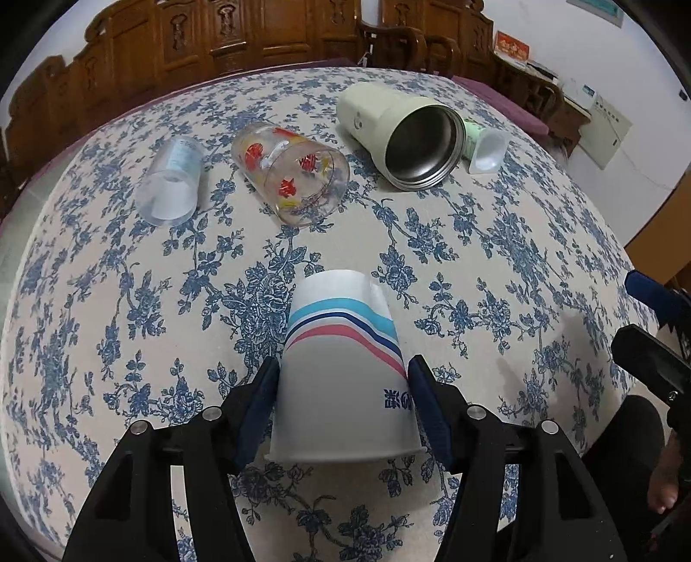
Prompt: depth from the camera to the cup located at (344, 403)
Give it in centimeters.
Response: about 9.0 cm

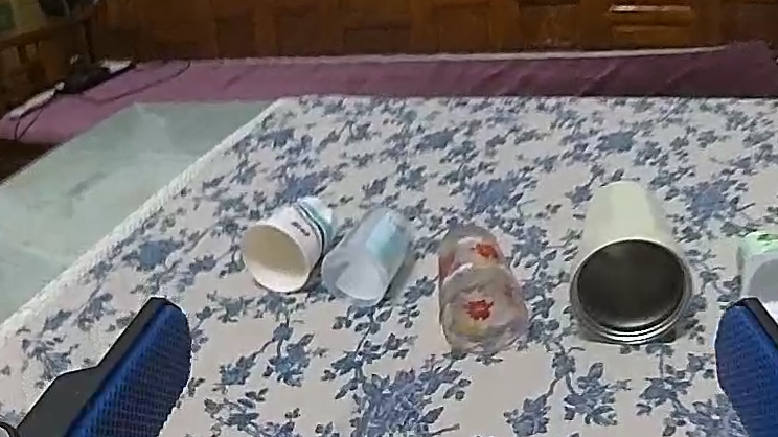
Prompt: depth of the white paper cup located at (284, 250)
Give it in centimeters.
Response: about 55.9 cm

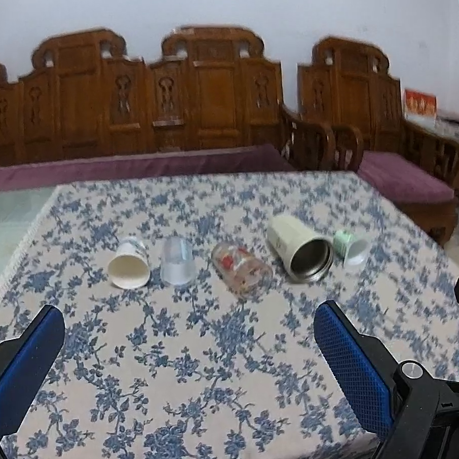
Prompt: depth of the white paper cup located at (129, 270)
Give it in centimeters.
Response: about 51.5 cm

